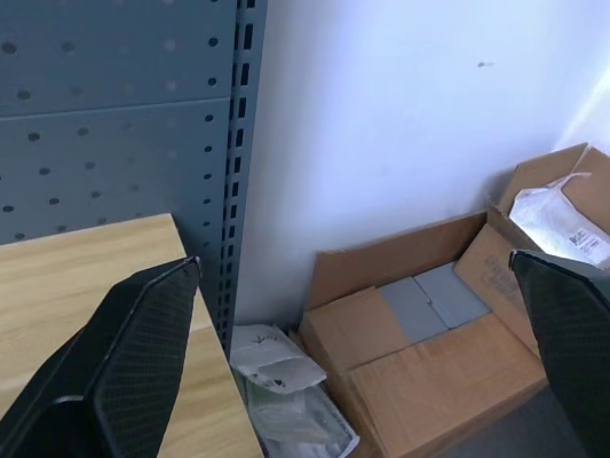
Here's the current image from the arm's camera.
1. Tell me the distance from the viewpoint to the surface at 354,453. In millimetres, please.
791
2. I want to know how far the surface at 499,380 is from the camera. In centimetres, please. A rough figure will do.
81
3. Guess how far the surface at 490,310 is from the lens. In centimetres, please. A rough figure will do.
93
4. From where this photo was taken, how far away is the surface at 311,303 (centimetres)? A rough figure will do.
85
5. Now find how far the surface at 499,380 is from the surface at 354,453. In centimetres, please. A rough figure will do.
30
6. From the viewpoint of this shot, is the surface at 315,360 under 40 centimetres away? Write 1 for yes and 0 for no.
0
